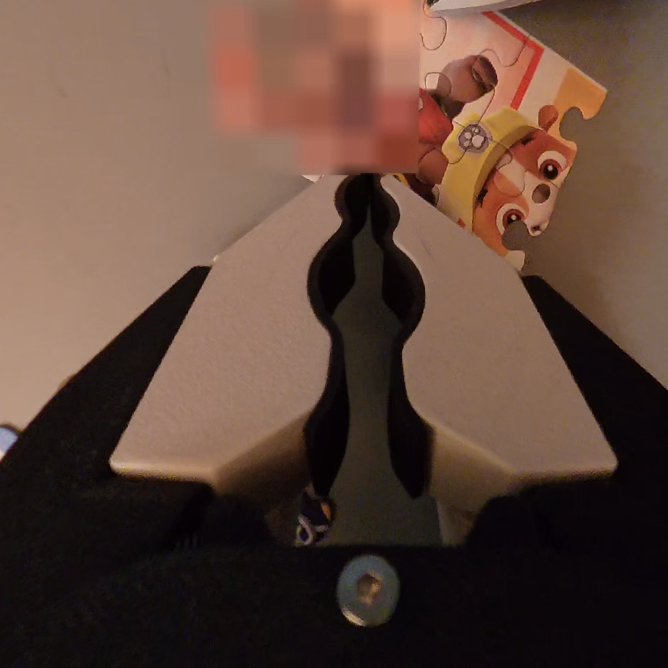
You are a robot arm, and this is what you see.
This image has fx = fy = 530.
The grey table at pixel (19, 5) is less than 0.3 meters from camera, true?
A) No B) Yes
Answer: B
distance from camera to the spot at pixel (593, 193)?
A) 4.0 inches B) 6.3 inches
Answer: B
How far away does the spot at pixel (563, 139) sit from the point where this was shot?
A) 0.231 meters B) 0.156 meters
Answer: B
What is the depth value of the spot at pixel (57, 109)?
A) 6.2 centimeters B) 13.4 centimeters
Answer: B
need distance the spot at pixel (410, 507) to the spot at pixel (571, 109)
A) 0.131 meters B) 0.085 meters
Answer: A
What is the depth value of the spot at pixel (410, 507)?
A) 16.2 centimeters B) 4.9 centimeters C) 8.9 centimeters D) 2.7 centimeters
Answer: A
